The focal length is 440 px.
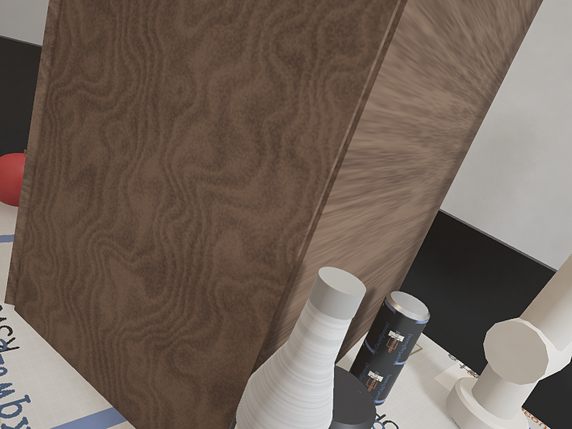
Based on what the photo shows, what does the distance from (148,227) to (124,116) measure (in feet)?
0.295

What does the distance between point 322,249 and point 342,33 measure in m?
0.140

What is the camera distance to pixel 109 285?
15.06 inches

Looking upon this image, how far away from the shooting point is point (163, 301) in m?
0.351

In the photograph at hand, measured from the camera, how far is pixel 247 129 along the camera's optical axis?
11.41 inches

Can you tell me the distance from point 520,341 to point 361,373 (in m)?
0.183

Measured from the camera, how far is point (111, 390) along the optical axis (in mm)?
400

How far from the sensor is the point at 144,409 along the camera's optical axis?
0.379m

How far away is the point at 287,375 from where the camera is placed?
0.264 meters

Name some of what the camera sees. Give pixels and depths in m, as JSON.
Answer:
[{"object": "can", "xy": [389, 343], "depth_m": 0.490}]

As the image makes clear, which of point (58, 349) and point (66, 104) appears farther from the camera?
point (58, 349)

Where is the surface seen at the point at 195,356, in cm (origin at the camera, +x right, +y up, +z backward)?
(-7.0, -11.0, -34.0)

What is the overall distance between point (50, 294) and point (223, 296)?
0.218 meters

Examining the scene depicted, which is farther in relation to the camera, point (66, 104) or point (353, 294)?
point (66, 104)

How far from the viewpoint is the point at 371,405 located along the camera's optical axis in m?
0.354

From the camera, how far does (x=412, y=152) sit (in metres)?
0.394

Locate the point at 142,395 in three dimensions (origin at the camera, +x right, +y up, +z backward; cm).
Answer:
(-12.4, -15.6, -37.9)

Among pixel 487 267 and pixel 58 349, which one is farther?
pixel 487 267
